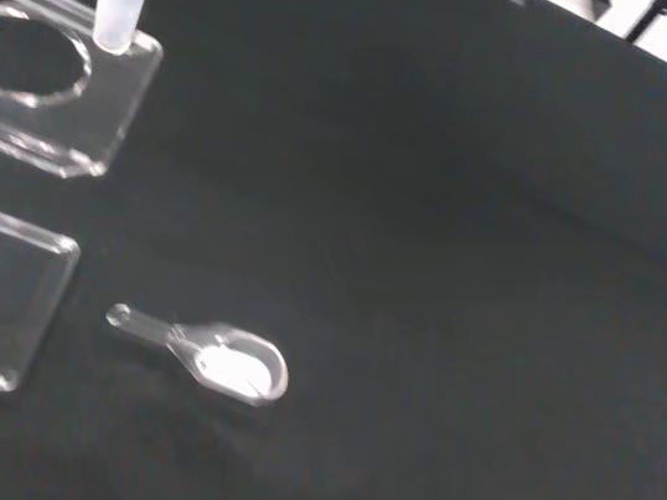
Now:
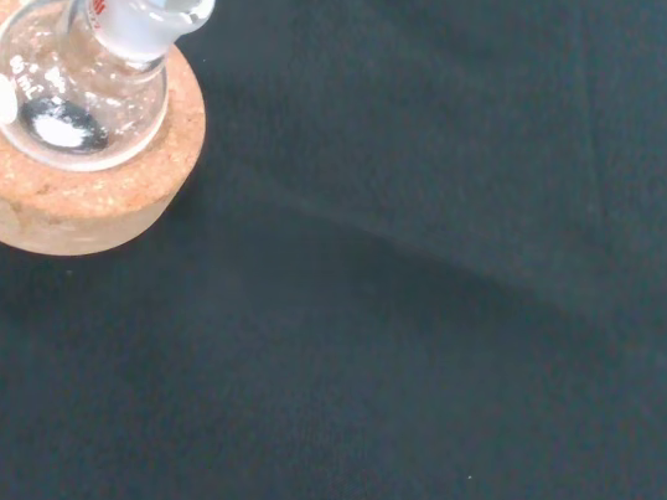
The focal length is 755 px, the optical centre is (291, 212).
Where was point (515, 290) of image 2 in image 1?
out of view
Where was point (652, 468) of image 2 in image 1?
out of view
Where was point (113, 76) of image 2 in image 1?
out of view
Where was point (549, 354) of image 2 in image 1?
out of view
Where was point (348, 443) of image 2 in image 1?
out of view
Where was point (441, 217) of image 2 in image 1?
out of view
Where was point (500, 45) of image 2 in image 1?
[360, 463]
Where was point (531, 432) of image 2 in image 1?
out of view
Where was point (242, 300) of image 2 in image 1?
out of view
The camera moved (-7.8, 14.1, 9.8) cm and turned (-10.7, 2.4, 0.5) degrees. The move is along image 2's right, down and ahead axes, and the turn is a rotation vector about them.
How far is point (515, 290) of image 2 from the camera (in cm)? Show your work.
Match in image 1: out of view, so can't triangulate
Estimated depth: about 30.2 cm
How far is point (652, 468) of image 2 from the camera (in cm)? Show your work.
Match in image 1: out of view, so can't triangulate
Estimated depth: about 29.5 cm
